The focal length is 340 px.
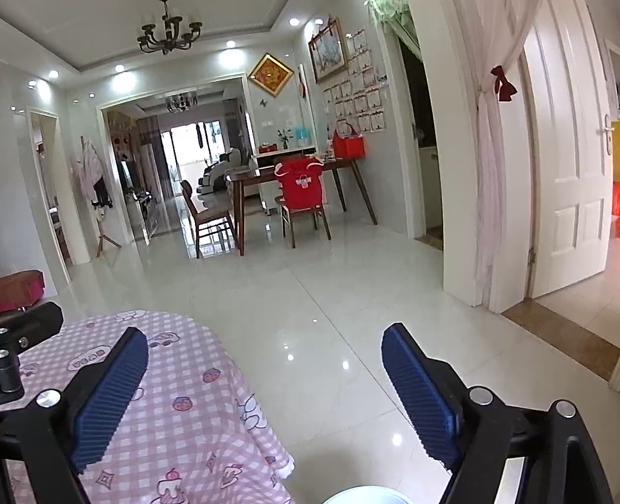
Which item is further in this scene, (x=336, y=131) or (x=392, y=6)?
(x=336, y=131)

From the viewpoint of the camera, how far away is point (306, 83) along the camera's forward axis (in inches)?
161.38

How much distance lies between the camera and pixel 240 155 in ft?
16.16

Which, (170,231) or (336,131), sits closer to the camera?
(336,131)

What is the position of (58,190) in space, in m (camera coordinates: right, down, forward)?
(-2.993, -0.731, 3.152)

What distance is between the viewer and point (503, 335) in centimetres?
146.4

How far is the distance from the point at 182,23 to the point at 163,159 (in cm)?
271.5

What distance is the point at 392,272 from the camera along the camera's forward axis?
2.36 metres

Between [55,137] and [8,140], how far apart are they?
3.390 ft

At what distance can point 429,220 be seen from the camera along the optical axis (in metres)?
2.96

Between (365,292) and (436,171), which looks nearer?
(365,292)

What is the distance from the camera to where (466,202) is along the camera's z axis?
1.61 m

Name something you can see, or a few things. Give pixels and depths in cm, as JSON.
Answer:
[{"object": "bin", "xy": [364, 496], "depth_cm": 66.6}]

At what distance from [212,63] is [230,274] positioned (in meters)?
3.05

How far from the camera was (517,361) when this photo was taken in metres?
1.26

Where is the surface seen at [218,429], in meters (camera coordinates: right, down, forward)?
(-0.117, 0.242, 0.396)

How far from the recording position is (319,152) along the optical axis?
4.31 metres

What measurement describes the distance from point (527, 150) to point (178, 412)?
1806 millimetres
